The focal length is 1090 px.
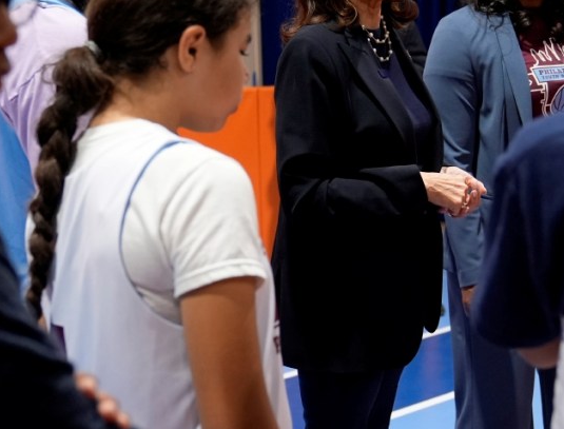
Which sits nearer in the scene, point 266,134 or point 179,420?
point 179,420

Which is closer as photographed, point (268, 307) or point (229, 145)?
point (268, 307)

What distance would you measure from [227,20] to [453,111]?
54.6 inches

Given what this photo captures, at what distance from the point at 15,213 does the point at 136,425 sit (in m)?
0.83

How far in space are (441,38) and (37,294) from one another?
164cm

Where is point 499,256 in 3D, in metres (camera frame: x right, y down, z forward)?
(0.22, 0.04, 1.09)

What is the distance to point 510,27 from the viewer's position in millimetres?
2809

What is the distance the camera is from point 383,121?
7.98ft

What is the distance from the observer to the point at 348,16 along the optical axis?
2519 millimetres

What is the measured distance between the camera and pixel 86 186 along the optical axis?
138cm

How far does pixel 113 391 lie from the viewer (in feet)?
4.40

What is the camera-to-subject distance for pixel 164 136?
136 centimetres

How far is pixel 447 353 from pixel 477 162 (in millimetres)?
2679

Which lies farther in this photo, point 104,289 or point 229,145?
point 229,145

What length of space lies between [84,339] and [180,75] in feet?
1.21

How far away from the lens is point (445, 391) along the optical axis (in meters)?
4.72

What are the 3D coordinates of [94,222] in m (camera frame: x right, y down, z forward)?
(-0.23, 0.01, 1.34)

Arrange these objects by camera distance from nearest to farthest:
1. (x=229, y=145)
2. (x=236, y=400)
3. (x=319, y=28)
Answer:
(x=236, y=400) → (x=319, y=28) → (x=229, y=145)

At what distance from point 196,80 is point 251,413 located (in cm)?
46

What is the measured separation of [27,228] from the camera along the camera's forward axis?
5.46 ft

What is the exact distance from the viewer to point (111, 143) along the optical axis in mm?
1393

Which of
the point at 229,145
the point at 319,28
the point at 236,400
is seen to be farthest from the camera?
the point at 229,145

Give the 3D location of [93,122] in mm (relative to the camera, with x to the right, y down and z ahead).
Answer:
(-253, -123, 1477)
